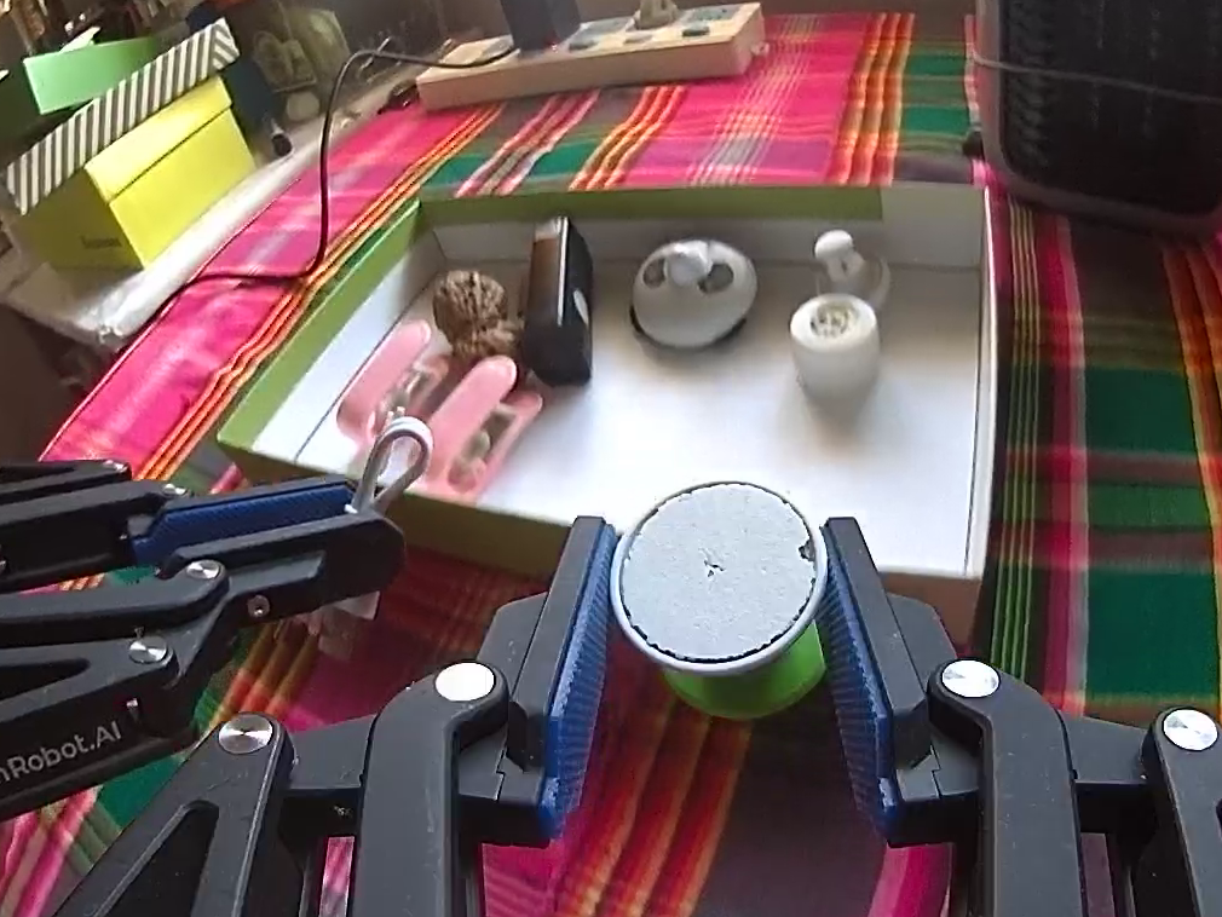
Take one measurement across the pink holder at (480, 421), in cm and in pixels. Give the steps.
Physical size ≈ 2.6 cm
Opposite edges: (438, 407), (506, 455)
Size in pixels = √((506 − 438)² + (455 − 407)²) = 83 px
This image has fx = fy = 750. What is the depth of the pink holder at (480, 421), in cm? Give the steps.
Depth = focal length × physical size ÷ size in pixels = 750 × 2.6 ÷ 83 = 23.5 cm
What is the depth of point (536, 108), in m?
0.468
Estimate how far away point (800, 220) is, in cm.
26.5
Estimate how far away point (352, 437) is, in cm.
23.3
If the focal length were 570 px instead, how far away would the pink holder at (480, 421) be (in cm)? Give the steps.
Depth = focal length × physical size ÷ size in pixels = 570 × 2.6 ÷ 83 = 17.9 cm
